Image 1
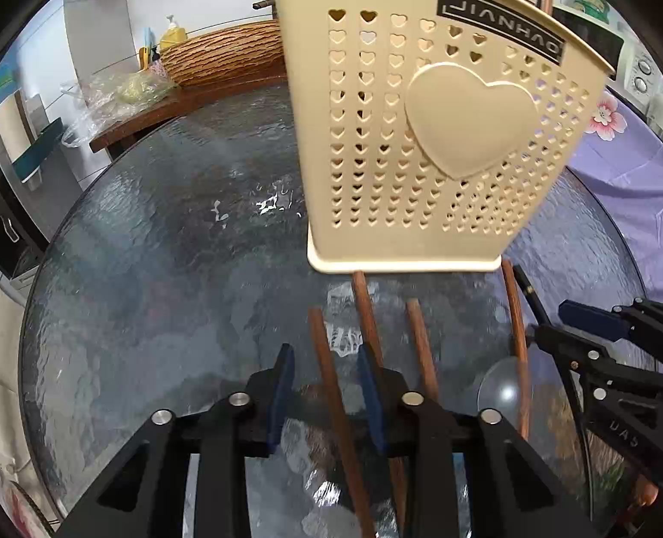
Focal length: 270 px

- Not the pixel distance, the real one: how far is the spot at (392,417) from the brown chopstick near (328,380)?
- Roughly 58 mm in a straight line.
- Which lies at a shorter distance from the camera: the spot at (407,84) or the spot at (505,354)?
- The spot at (407,84) is nearer.
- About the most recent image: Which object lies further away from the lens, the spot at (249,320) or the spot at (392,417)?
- It's the spot at (249,320).
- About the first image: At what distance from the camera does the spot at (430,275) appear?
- Roughly 157 mm from the viewpoint.
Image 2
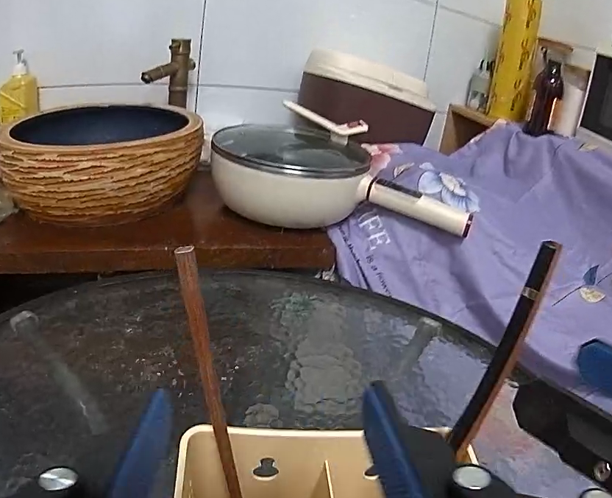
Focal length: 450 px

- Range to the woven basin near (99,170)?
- 605 mm.
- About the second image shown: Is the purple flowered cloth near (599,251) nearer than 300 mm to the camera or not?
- No.
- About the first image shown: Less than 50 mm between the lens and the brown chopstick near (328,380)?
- No.
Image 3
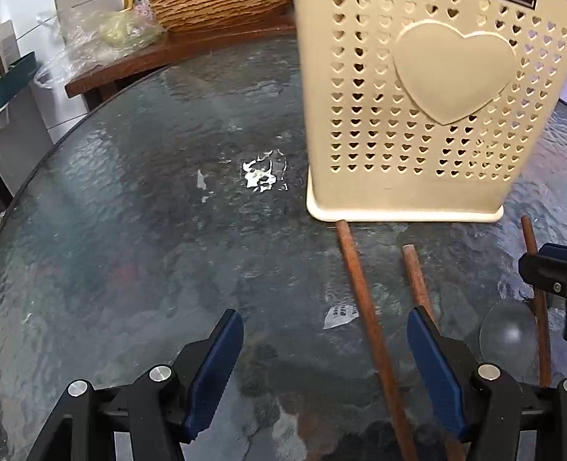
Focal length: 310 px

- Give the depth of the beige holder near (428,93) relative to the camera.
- Roughly 115 mm from the viewpoint.
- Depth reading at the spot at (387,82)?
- Maybe 115 mm.
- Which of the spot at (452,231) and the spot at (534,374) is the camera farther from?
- The farther one is the spot at (452,231).
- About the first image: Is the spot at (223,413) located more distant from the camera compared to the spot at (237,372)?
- No.
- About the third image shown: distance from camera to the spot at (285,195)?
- 211 mm from the camera.
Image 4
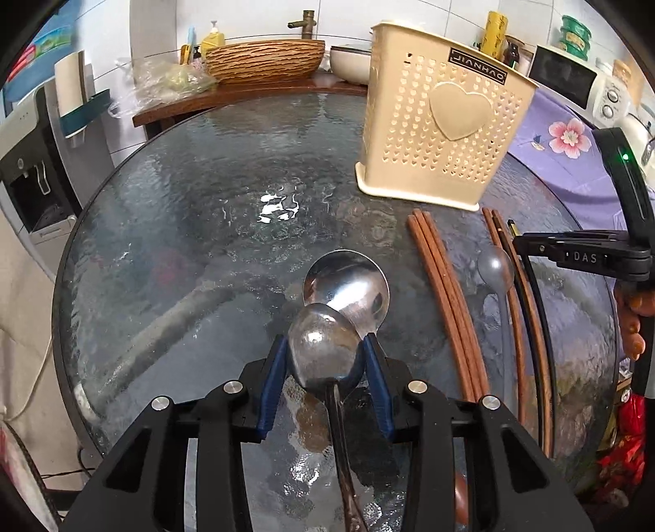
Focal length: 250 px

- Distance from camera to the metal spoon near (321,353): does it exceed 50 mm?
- Yes.
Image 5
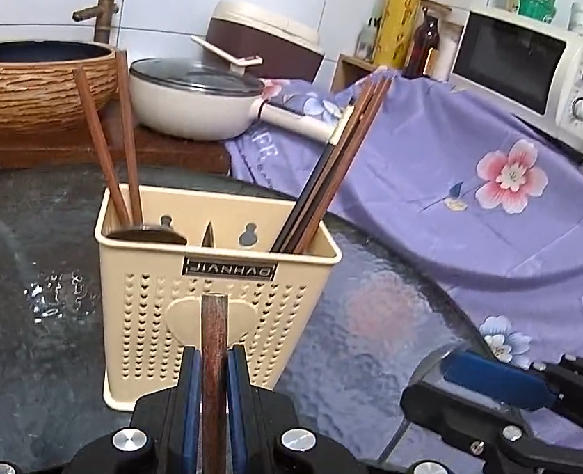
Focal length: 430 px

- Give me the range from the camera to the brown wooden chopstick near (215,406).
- Looks like 115 mm.
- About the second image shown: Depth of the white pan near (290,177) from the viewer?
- It's about 683 mm away.
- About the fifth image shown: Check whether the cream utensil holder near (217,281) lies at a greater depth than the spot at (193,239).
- No.
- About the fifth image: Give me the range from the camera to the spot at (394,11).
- The camera is 1119 mm from the spot at (394,11).
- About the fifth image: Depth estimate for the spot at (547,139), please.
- Estimated at 813 mm.
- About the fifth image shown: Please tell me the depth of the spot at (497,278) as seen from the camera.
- Roughly 701 mm.
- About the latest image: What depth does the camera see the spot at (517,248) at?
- The spot at (517,248) sits about 716 mm away.
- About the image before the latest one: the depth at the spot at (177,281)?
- 153 mm or so.
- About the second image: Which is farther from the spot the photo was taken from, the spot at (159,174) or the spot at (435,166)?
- The spot at (435,166) is further away.
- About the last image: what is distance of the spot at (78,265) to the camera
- It's about 418 mm away.
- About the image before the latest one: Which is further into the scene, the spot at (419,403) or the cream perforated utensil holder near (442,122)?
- It would be the cream perforated utensil holder near (442,122).
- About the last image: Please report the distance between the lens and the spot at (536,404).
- 159 mm or so.
